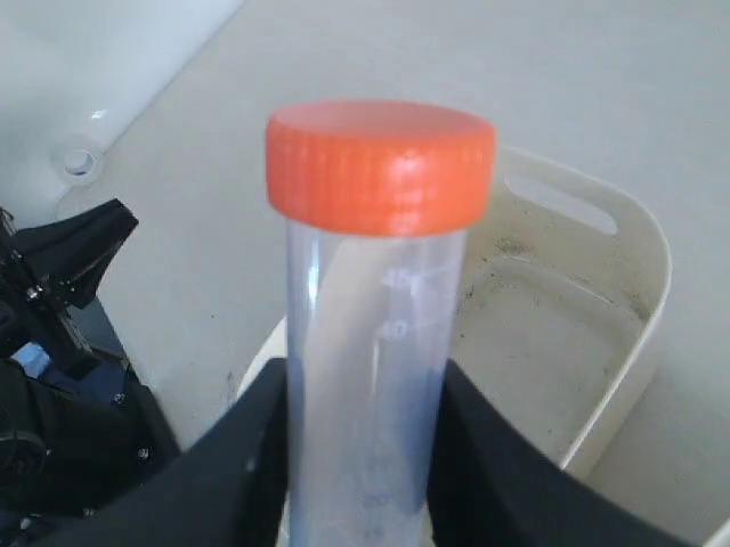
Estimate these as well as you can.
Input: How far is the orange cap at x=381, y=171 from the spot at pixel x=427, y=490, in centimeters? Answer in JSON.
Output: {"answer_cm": 4.1}
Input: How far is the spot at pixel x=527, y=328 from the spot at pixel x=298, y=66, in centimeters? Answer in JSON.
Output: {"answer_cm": 45.3}
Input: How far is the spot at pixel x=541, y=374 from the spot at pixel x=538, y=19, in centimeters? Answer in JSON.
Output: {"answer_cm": 35.2}
